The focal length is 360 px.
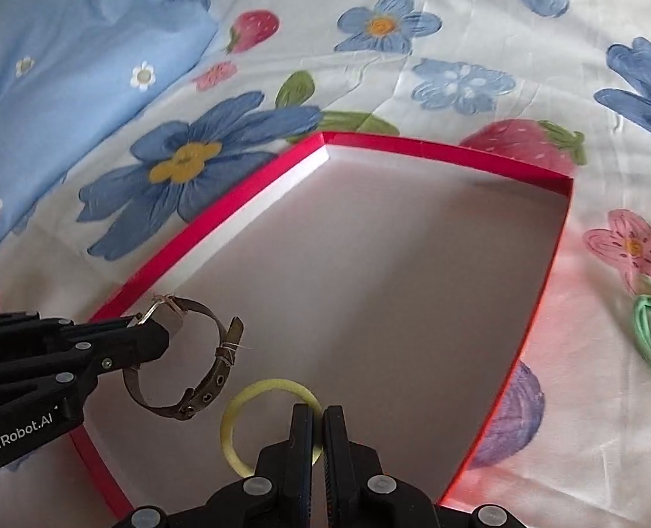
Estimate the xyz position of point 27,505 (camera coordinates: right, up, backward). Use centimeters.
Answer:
(-16.2, -12.1, -10.9)

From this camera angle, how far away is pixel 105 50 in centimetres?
45.4

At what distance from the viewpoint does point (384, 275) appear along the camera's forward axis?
7.80 inches

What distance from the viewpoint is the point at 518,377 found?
5.39 inches

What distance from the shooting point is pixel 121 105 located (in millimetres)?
478

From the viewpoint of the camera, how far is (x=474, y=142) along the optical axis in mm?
287

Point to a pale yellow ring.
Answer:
(247, 418)

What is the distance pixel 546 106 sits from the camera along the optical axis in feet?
0.958

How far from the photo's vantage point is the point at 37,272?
0.290m

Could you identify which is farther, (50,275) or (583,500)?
(50,275)

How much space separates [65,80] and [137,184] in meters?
0.320

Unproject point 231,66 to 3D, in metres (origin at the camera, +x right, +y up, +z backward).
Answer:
(-0.141, 0.317, -0.494)

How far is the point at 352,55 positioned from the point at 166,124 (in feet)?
0.855

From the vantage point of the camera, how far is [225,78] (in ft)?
1.591

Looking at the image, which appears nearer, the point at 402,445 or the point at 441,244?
the point at 402,445

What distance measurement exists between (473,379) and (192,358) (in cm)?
14.0

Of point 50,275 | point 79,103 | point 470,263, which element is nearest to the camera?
point 470,263

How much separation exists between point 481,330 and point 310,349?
0.084 metres
